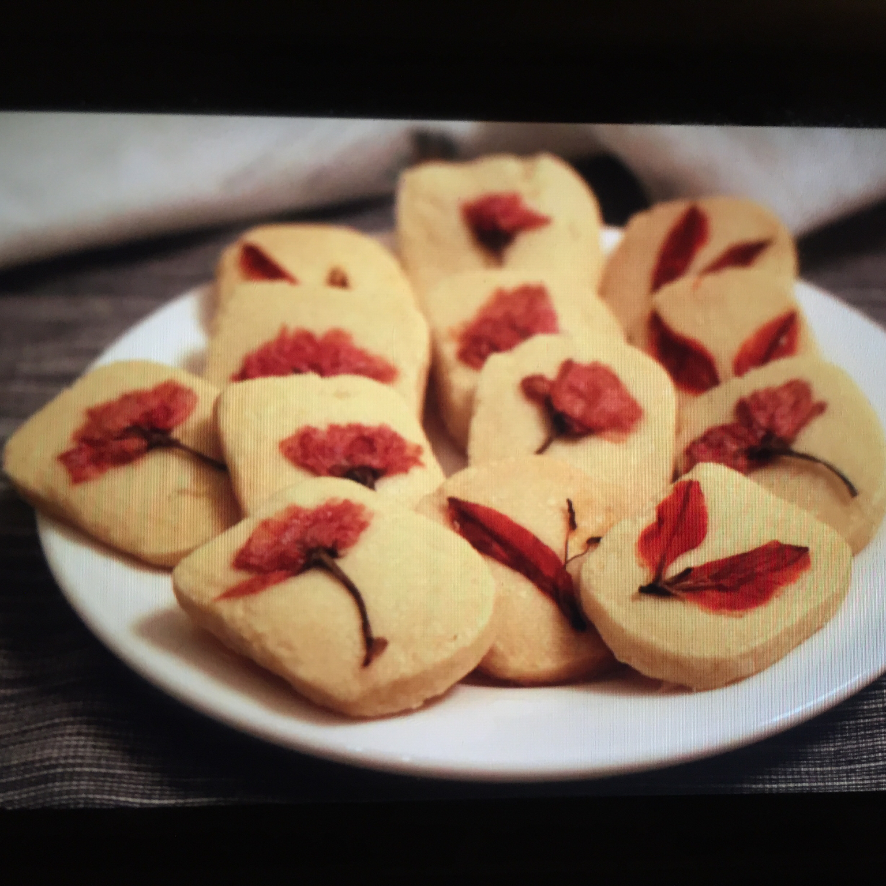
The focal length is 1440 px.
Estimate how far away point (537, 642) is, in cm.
23.9
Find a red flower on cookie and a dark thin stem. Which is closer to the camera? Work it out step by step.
Red flower on cookie: at (763, 431), depth ≈ 26.3 cm
Dark thin stem: at (358, 599), depth ≈ 23.1 cm
Depths: 23.1 < 26.3
Closer to the camera: dark thin stem
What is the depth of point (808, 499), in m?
0.26
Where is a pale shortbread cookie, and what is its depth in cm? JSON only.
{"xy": [327, 618], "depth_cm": 23.0}
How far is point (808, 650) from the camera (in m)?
0.23
